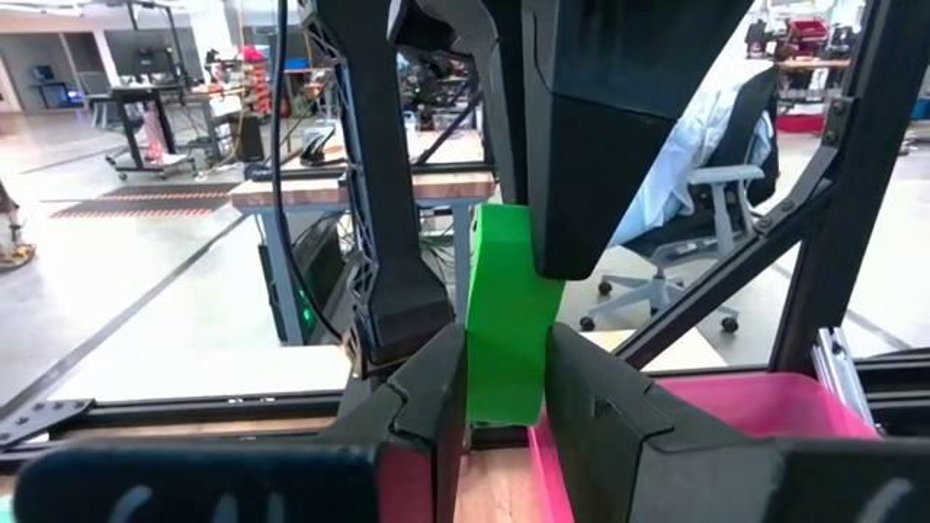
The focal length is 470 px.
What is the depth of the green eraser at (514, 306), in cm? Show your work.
True size ~ 5.0 cm
Edge pixels: (503, 425), (524, 206)
Apparent size = sqrt((524 - 503)**2 + (425 - 206)**2) = 220 px
Distance = focal length * true size / apparent size = 470 * 5.0 / 220 = 10.7 cm
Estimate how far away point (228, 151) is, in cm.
468.6
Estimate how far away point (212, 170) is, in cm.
495.7
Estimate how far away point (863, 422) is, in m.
0.359
